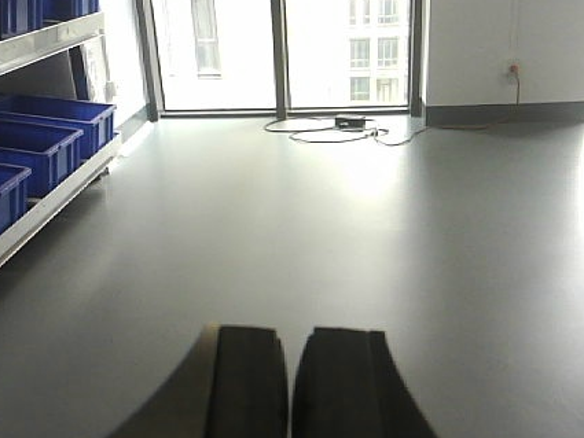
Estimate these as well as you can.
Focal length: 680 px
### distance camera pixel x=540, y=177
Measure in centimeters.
The camera is 289.9cm from pixel x=540, y=177.

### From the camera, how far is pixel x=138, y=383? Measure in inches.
67.4in.

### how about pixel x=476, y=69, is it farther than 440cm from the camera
nope

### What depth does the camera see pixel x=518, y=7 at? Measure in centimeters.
About 316.5cm from the camera.

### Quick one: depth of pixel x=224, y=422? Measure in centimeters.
The camera is 9.4cm from pixel x=224, y=422.

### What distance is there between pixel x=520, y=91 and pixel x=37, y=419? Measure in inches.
It's about 106.6in.

